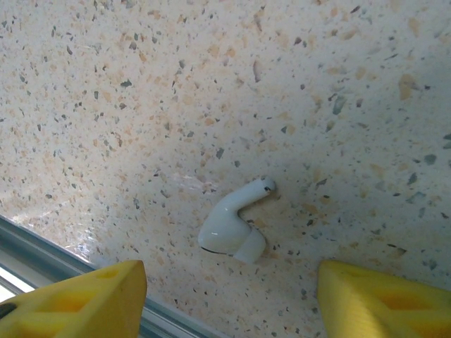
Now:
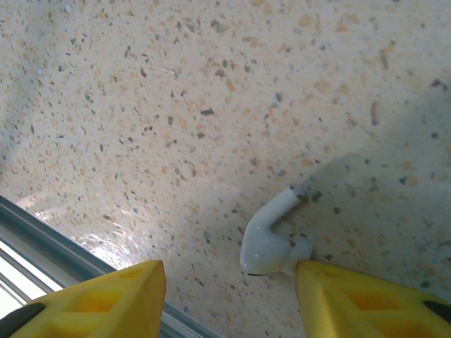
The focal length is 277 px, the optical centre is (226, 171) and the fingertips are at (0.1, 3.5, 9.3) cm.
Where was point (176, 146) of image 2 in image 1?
[103, 119]
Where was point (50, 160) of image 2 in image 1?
out of view
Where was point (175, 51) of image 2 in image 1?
[94, 28]
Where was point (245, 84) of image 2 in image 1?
[154, 54]
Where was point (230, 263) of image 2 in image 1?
[158, 227]
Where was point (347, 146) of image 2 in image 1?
[237, 104]
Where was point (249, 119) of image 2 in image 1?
[160, 86]
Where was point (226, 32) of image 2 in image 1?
[134, 7]
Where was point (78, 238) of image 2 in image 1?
[25, 221]
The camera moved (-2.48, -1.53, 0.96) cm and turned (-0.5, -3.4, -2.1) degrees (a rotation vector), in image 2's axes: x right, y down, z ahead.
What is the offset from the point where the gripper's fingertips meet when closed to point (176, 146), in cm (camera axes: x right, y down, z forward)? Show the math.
In image 1: (103, 119)
Lens distortion: small
Corrected for the turn = (103, 119) rotated by (0.5, 3.4, 2.1) degrees = (124, 114)
Shift in x = 124 − 176 = -52 px
Pixels from centre = 124 − 226 = -102 px
Depth = (focal length × move right − pixels from centre × move ahead) / shift = (277 × (-2.48) − (-102) × 0.96) / (-52) = (-686.96 − (-97.92)) / (-52) = -589.04 / (-52) = 11.3 cm
Right of the camera = (x − centre x) × depth / focal length = (176 − 226) × 11.3 / 277 = -2.0 cm
Down from the camera = (y − centre y) × depth / focal length = (146 − 171) × 11.3 / 277 = -1.0 cm
Offset = (right, down, depth) − fingertips = (-2.0, -1.0, 11.3) − (0.1, 3.5, 9.3) = (-2.1, -4.5, 2.0) cm
Is that point where the fingertips would close? no
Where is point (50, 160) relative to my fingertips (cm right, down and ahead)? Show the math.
In image 1: out of view, so can't triangulate
Estimated depth ≈ 16.1 cm
Right of the camera ≈ -10.4 cm
Down from the camera ≈ -0.6 cm
Offset = (right, down, depth) − fingertips = (-10.4, -0.6, 16.1) − (0.1, 3.5, 9.3) = (-10.5, -4.1, 6.8) cm
Is that point where the fingertips would close? no
